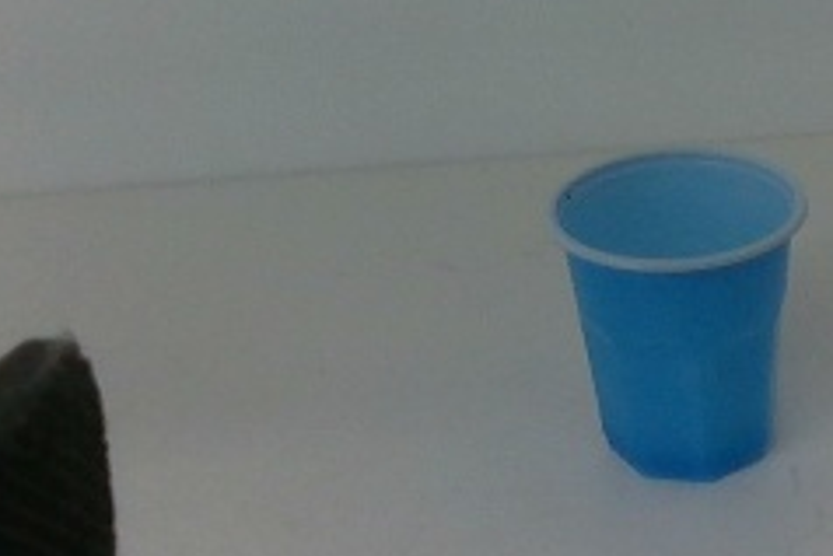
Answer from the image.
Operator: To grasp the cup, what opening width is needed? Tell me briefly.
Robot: The physical width of the cup comes out to 54 millimeters.
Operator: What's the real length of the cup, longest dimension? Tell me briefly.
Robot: The length of the cup is about 92 millimeters.
